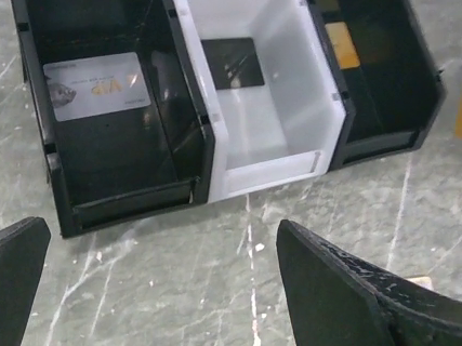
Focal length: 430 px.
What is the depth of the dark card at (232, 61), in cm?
44.8
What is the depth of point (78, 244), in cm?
34.4
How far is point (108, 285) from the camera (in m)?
0.344
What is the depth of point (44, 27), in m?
0.337
